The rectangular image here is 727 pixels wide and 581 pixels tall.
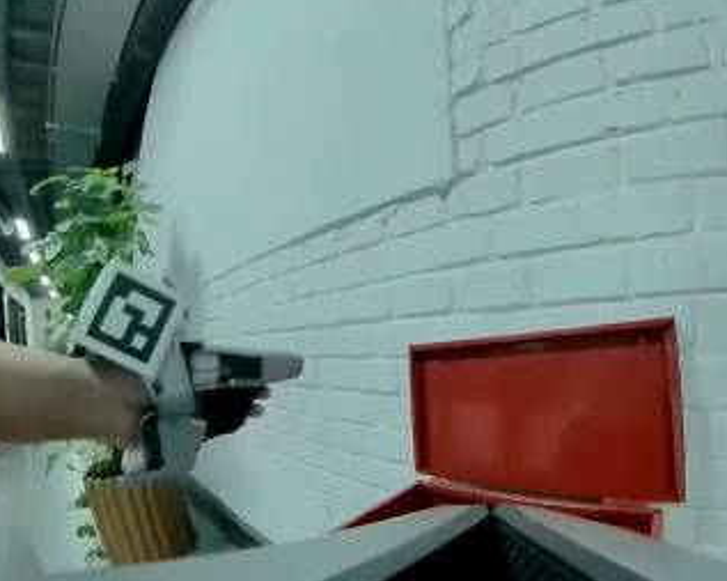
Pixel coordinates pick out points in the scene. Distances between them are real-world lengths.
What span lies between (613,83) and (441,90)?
0.251m

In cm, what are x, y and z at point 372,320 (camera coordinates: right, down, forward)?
(1.4, 5.0, 59.9)

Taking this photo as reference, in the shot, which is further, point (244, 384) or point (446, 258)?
point (446, 258)

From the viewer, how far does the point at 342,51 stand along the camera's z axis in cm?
68.9

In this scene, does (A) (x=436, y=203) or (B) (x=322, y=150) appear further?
(B) (x=322, y=150)

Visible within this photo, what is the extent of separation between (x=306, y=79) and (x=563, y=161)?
2.159 feet

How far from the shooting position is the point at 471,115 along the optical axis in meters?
0.453

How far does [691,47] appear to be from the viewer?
0.232 meters

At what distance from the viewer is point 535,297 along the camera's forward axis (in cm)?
37.6

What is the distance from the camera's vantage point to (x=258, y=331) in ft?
3.097

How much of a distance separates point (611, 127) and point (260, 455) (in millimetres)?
1133

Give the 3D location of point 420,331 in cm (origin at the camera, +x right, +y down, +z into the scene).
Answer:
(8.3, 6.1, 51.6)

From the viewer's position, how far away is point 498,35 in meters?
0.420

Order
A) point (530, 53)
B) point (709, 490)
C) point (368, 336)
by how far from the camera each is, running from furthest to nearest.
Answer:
1. point (368, 336)
2. point (530, 53)
3. point (709, 490)

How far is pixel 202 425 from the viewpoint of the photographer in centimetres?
28.1

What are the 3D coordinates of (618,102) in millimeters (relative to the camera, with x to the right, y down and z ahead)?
(264, -228, 300)

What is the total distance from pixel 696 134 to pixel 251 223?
0.953 meters

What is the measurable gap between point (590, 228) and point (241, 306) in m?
0.915

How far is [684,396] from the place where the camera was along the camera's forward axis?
23.7 cm

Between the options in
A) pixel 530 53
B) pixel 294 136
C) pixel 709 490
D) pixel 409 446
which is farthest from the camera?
pixel 294 136

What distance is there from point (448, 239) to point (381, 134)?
23.6 centimetres

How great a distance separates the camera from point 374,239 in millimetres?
593

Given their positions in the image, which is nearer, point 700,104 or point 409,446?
point 700,104
